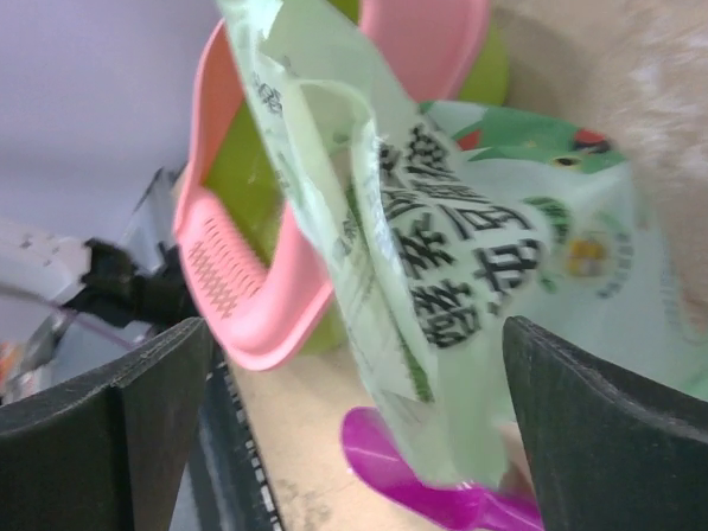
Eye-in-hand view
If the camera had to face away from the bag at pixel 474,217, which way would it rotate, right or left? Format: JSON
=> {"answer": "left"}
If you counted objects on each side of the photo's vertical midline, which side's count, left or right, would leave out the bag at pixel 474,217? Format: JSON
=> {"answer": "left"}
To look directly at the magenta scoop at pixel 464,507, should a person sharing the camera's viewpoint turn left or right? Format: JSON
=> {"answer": "right"}
